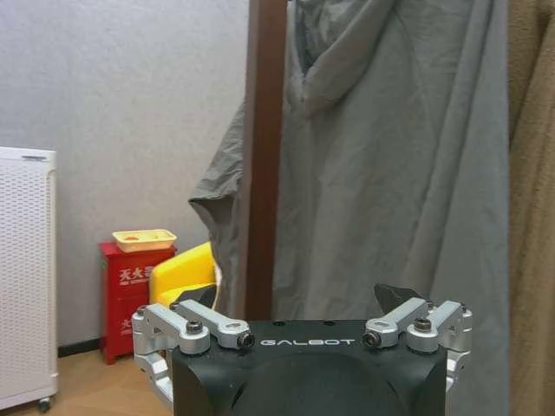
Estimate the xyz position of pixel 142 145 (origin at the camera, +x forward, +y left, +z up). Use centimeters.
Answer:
(178.7, 71.8, 35.7)

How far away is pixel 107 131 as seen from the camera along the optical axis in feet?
5.517

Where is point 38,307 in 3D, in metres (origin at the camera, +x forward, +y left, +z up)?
(1.307, 0.930, -0.363)

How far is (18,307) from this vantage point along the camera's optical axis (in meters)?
1.270

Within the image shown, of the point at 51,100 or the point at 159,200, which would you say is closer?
the point at 51,100

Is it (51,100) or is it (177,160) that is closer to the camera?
(51,100)

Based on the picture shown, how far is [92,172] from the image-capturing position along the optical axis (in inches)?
65.64

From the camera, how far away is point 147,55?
173.4cm

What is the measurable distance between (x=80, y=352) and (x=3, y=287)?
0.672m

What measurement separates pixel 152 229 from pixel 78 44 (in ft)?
3.114

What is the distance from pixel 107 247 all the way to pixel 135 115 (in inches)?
26.91

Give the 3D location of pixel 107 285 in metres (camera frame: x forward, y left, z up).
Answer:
(1.612, 0.818, -0.344)

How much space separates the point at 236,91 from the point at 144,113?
22.72 inches

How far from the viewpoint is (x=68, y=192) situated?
5.310 feet

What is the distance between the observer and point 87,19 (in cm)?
155.8

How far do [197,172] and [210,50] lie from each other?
0.695 m

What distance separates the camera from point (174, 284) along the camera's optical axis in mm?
1665

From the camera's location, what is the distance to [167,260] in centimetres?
169.8

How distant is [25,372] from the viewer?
1325 mm

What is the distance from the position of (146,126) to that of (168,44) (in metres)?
0.451

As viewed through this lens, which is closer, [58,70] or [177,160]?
[58,70]
